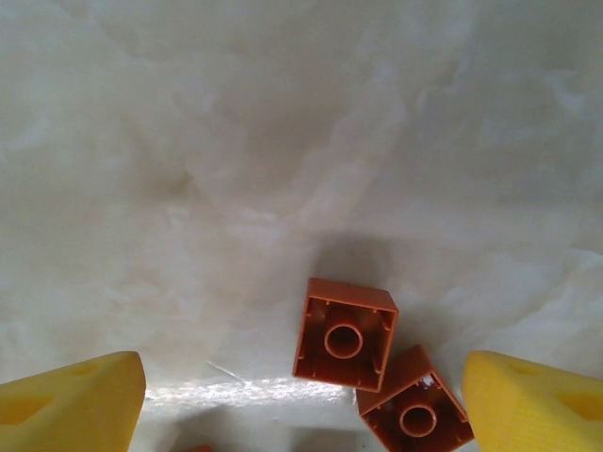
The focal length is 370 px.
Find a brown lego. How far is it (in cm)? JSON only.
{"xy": [349, 322], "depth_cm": 12.8}
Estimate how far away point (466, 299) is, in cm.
14.6
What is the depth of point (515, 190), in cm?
13.8
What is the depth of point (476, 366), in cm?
8.8
